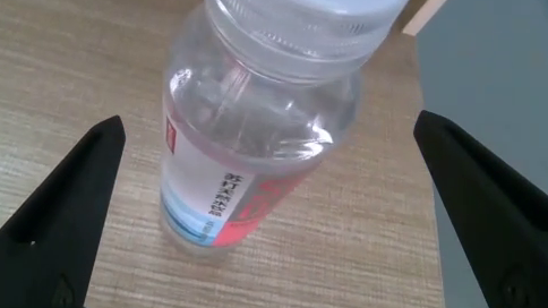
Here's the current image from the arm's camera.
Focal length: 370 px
**From the camera, how far is the spot at pixel [30, 277] (inches)? Just the number.**
2.5

**Say the depth of the spot at pixel [291, 91]. Report lengths in inches. Just the number.**
3.2

**Camera-to-spot at pixel [467, 223] range (inches)? Just the number.**
3.8

**So how far away from us is the spot at pixel [78, 180] in this picture (inches)? Just the number.**
3.3

**How far back from the lens is the spot at pixel [313, 160] (inches)? Just the number.**
3.9

